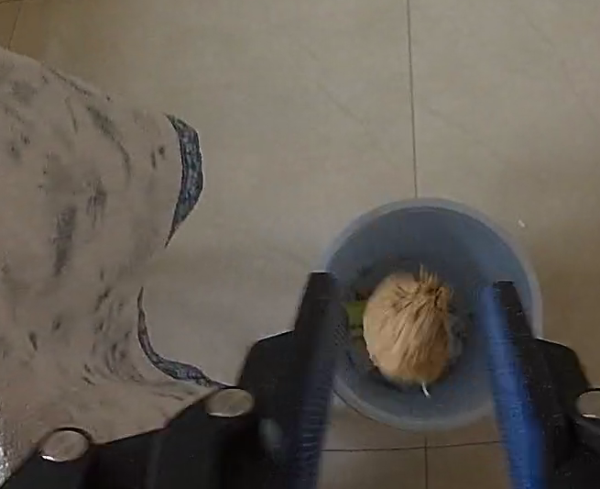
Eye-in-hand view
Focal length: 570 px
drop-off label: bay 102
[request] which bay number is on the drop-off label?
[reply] bay 102
[request] distance from camera to the blue trash bin near [501, 262]? Reply in plain English.
[reply] Estimated at 60.3 cm.
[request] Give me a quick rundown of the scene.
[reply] The camera looks down at a tiled floor, with a gripper's two dark fingers open over a round grey-blue container. A tan, fibrous, roundish object sits inside the container. A pale patterned fabric with dark blue trim hangs on the left.
[request] How far is the tiled floor near [313, 79] from me, looking through this camera? Reply in plain English.
[reply] Looks like 89.6 cm.
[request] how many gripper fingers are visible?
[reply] Two gripper fingers are visible.
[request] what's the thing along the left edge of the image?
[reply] pale patterned fabric with dark blue trim
